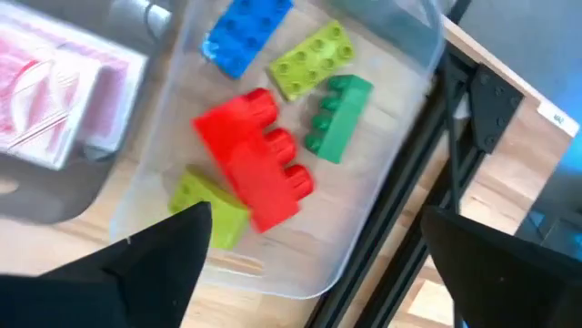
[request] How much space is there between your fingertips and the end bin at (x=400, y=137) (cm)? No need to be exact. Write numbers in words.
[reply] Nineteen centimetres.
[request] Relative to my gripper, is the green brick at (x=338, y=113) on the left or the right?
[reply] Right.
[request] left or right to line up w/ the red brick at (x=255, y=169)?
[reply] Left.
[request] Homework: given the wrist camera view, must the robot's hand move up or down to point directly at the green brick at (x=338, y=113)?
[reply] Up.
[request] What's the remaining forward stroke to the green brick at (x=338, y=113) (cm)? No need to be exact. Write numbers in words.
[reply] Twelve centimetres.
